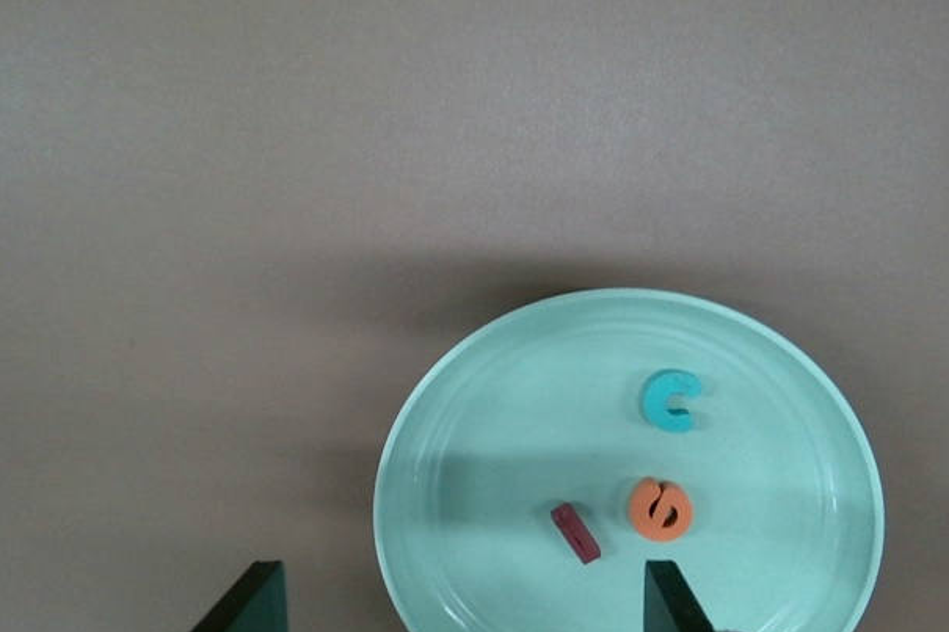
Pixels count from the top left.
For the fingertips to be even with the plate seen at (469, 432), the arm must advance 9.1 centimeters.
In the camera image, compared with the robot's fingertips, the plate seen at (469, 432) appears higher.
